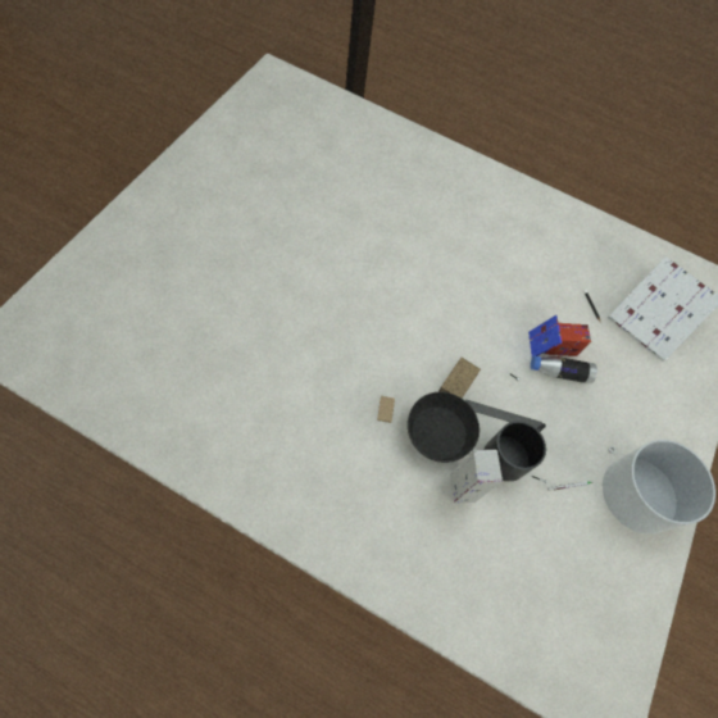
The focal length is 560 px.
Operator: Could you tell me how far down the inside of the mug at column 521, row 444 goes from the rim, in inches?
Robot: 3.2 inches.
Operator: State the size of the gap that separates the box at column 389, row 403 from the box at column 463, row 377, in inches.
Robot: 3.7 inches.
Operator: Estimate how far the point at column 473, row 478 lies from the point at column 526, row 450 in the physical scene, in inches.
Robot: 8.7 inches.
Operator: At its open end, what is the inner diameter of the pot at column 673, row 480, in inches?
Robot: 5.7 inches.
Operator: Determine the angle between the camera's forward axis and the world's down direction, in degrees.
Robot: 27°.
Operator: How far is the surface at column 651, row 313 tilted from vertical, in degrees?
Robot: 64°.
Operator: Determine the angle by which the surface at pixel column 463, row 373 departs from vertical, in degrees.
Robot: 90°.
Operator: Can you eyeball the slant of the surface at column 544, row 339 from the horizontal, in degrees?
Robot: 69°.
